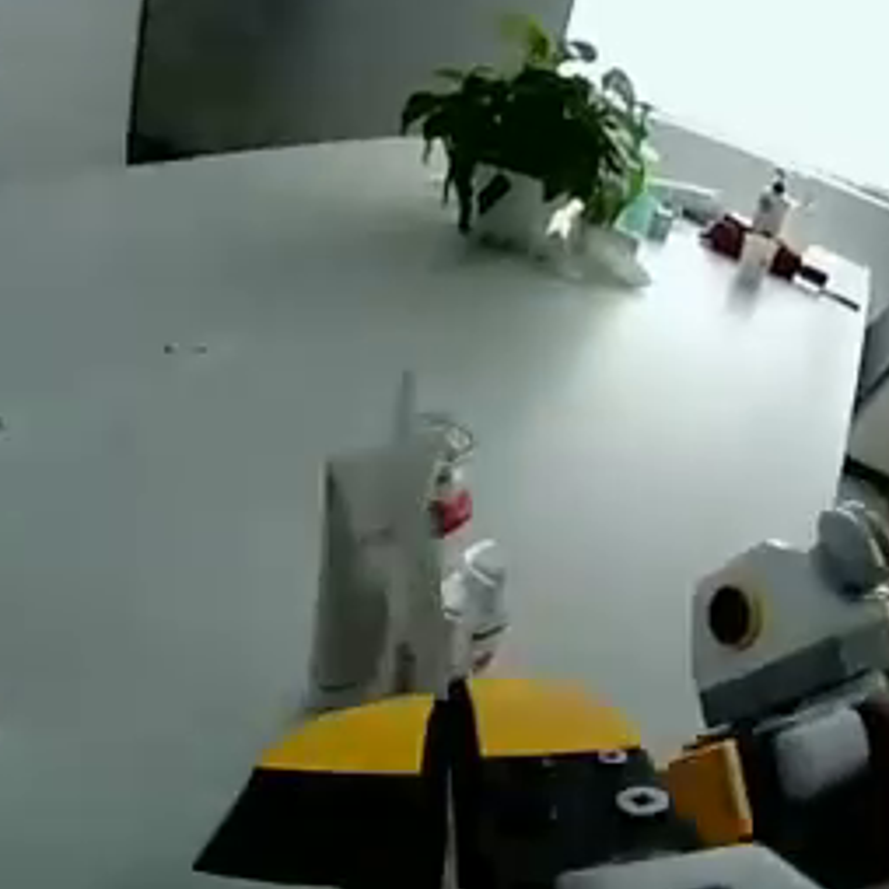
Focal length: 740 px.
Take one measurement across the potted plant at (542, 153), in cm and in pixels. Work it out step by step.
Actual size ≈ 31.5 cm
Edges: (475, 70), (601, 225)
Size in pixels = √((601 − 475)² + (225 − 70)²) = 200 px
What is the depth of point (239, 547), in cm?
48.2
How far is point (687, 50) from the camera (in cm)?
230.8
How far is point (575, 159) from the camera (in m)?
1.052
